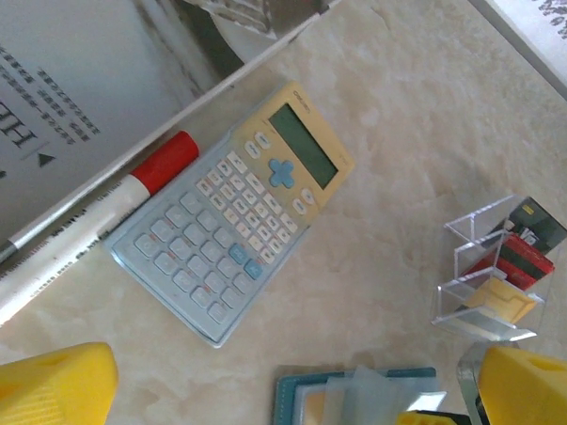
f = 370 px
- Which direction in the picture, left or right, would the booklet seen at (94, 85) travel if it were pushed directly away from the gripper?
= left
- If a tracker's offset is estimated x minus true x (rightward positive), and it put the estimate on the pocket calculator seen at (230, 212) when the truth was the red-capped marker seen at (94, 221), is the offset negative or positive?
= positive
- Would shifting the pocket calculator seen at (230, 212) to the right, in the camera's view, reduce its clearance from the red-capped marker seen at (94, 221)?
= no
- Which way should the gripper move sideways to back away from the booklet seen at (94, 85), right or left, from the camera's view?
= right
